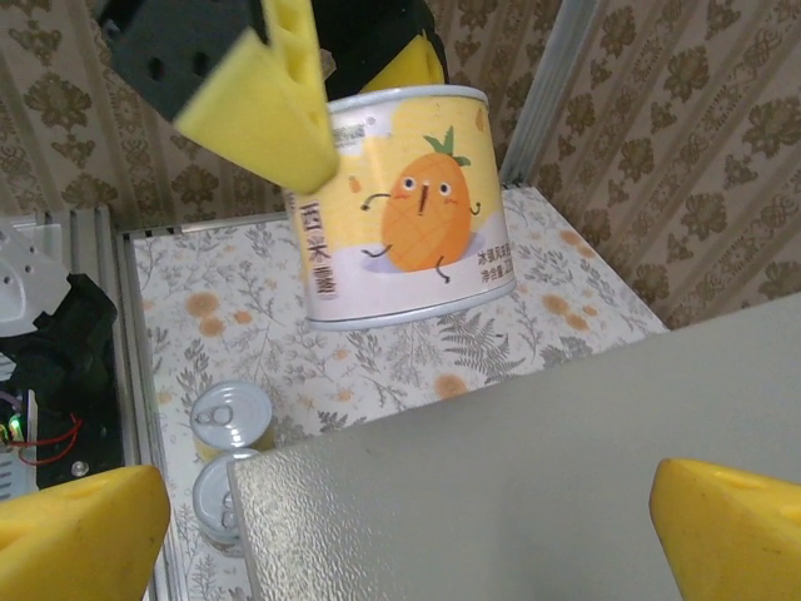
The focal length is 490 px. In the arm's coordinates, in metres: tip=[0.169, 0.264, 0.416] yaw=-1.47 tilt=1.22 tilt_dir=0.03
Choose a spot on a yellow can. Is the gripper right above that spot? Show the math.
Yellow can: at (404, 237)
Going straight down, the gripper lands at: (372, 570)
Gap right in the image ~ -0.001 m
Gap up in the image ~ 0.067 m
Image right, in the arm's axes = (cos(yaw), sin(yaw)) = (cos(-1.47), sin(-1.47)) = (0.101, -0.995)
Image up, in the arm's axes = (-sin(yaw), cos(yaw)) = (0.995, 0.101)
Move = gap right * image right + gap up * image up = -0.001 * (0.101, -0.995) + 0.067 * (0.995, 0.101) = (0.067, 0.008) m
Target = tip + move = (0.169, 0.264) + (0.067, 0.008) = (0.236, 0.272) m
Distance to move = sqrt(0.067**2 + 0.008**2) = 0.067 m
Lined up (within 0.02 m)? 0.067 >= 0.02, so no
